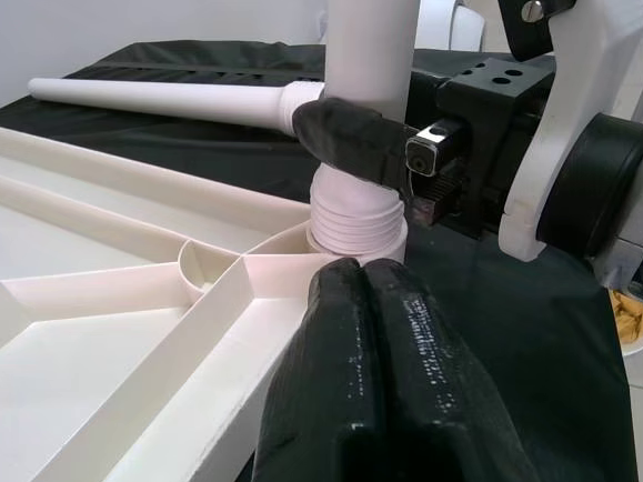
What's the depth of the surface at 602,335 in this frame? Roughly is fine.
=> 23 cm
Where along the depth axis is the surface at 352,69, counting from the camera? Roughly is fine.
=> 17 cm
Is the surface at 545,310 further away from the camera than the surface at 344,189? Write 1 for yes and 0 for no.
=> 1
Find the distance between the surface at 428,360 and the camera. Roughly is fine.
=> 6 cm
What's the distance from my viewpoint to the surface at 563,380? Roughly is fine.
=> 21 cm
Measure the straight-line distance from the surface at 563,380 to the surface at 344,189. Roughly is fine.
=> 14 cm
